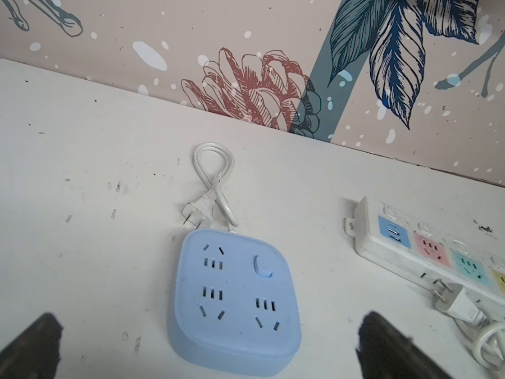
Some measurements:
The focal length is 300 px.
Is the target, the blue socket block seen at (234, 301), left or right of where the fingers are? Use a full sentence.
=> To grasp the blue socket block seen at (234, 301), the jaws have to slide right.
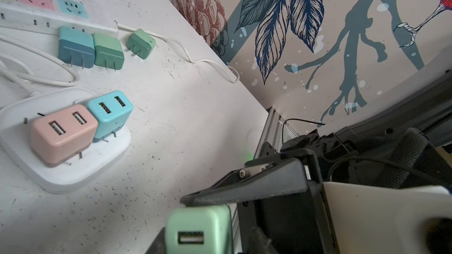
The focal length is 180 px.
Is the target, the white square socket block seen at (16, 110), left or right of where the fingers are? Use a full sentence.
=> To grasp the white square socket block seen at (16, 110), the jaws have to slide left.
